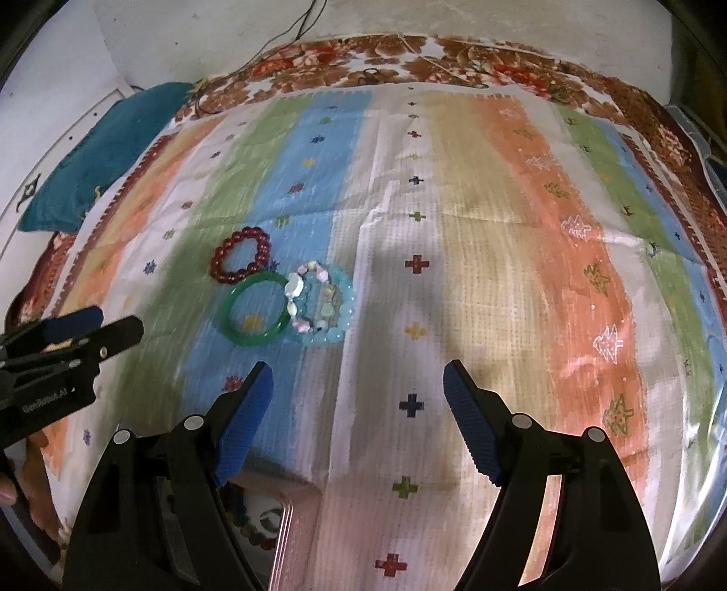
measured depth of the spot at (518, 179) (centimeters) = 27.9
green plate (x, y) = No green plate visible.
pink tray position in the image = (295, 527)
